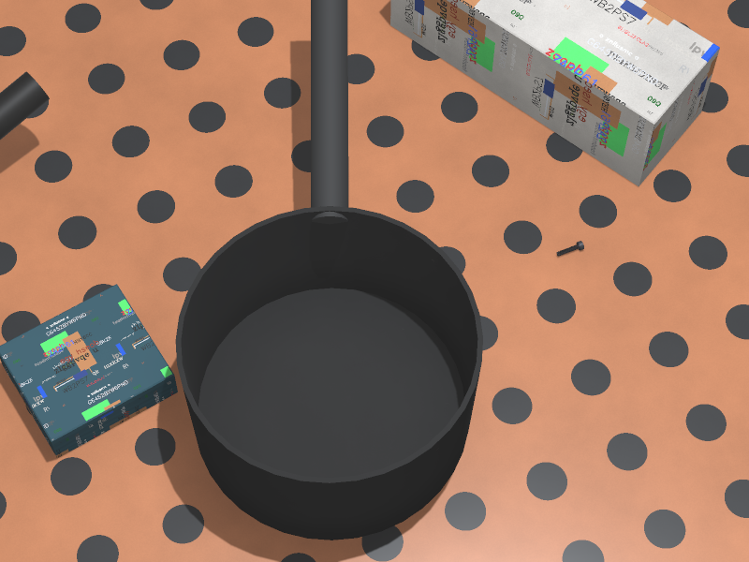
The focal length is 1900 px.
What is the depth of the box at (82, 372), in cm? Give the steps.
Actual span ≈ 8.2 cm
Edge pixels: (26, 403), (149, 336)
Apparent span = √((149 - 26)² + (403 - 336)²) = 140 px
Distance from the camera = focal length · actual span / apparent span = 1900 · 8.2 / 140 = 111.3 cm
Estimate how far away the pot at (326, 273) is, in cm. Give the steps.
Actual span ≈ 15.2 cm
Edge pixels: (176, 338), (421, 233)
Apparent span = √((421 - 176)² + (338 - 233)²) = 267 px
Distance from the camera = focal length · actual span / apparent span = 1900 · 15.2 / 267 = 108.2 cm
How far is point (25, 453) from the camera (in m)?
1.120
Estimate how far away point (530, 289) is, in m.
1.173
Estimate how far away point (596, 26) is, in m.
1.174
